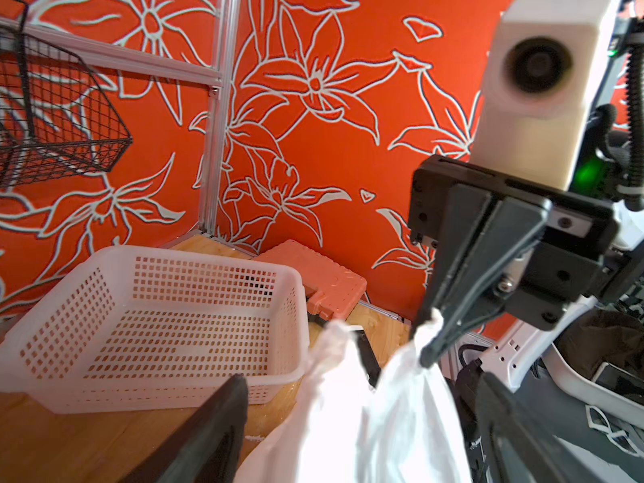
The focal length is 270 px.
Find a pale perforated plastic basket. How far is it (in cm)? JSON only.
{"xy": [152, 323], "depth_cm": 49.4}
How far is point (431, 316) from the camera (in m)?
0.112
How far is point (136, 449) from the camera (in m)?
0.346
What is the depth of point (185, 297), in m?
0.538
